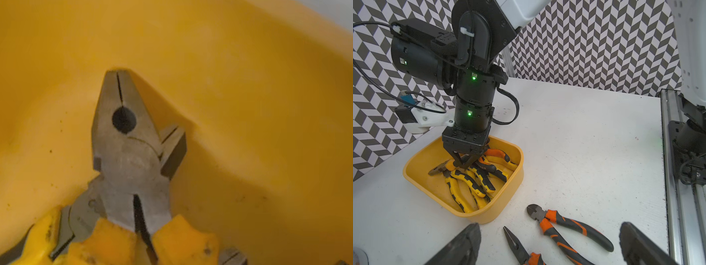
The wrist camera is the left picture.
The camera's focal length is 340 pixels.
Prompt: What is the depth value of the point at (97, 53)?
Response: I'd say 13.7 cm.

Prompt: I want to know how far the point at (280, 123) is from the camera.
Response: Maybe 13.5 cm.

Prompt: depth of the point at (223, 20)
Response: Estimated at 11.3 cm.

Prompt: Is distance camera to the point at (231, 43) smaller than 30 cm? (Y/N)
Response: Y

